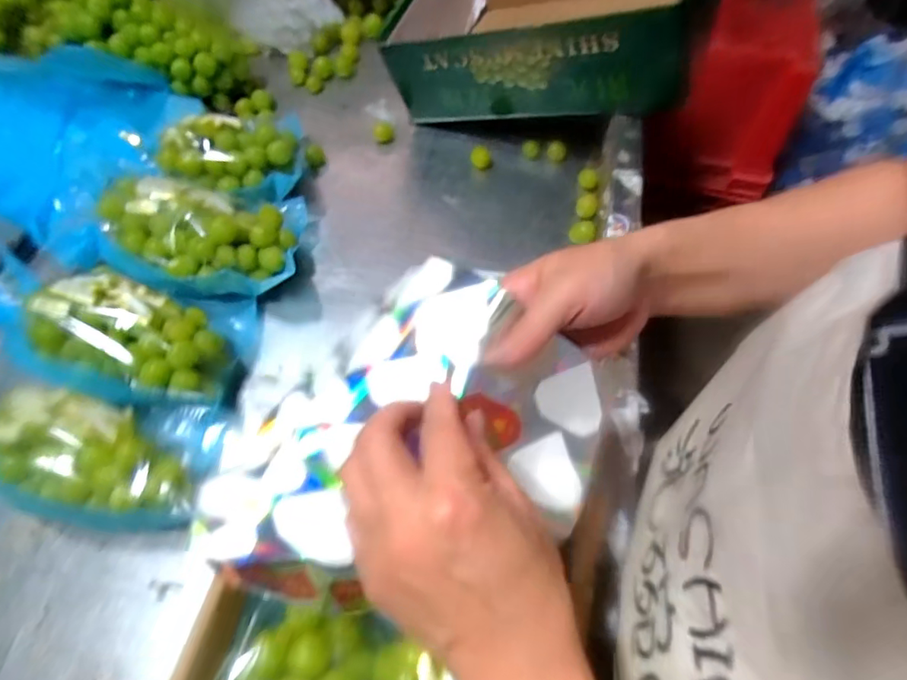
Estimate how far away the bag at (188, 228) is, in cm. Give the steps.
Endpoints: (97, 211), (298, 244)
Physical span ~ 21.7 cm
Span in pixels = sqrt((298 - 97)**2 + (244 - 211)**2) = 204 px
Focal length ~ 530 px
Depth = focal length * physical span / span in pixels = 530 * 21.7 / 204 = 56.4 cm
